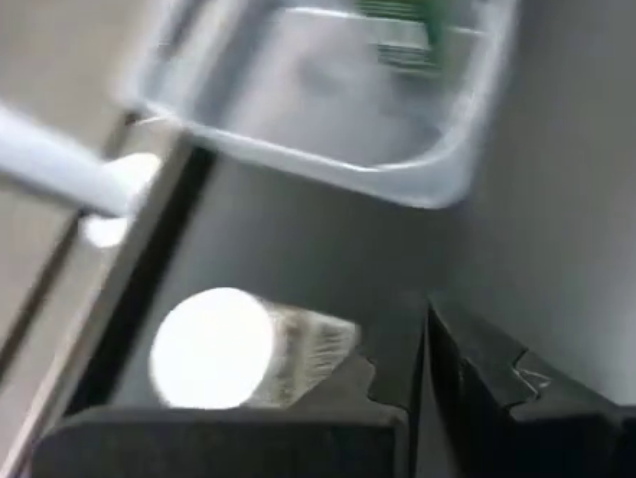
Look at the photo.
Which should a helper touch first if told to work through the objects from right to left in this photo, the white-lidded jar at (241, 347) or the green-lidded jar at (400, 16)?
[A] the green-lidded jar
[B] the white-lidded jar
[A]
Suppose something hits the white-lidded jar at (241, 347) on the side next to the green-lidded jar at (400, 16). Does the white-lidded jar at (241, 347) move left or right in the image?
[A] left
[B] right
[A]
